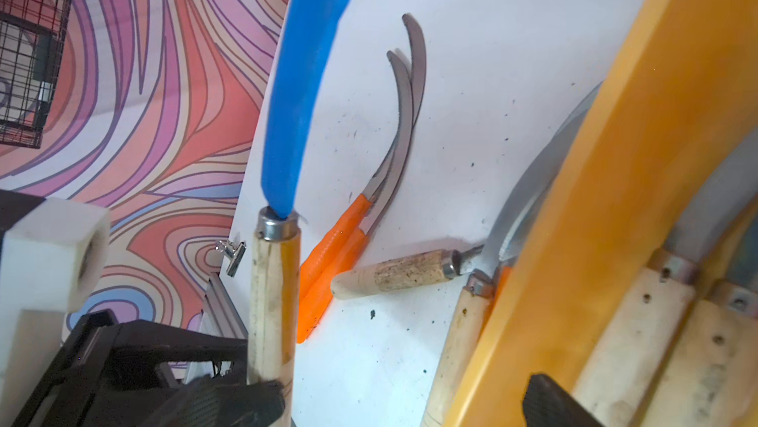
> Which side should I shove the metal ferrule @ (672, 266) from, right or left, so it slides out of the frame across the closer side edge? Format: JSON
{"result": "left"}
> A card covers exactly one half of the image, right or left. Which half must it be if the metal ferrule is hidden? Format: JSON
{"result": "right"}
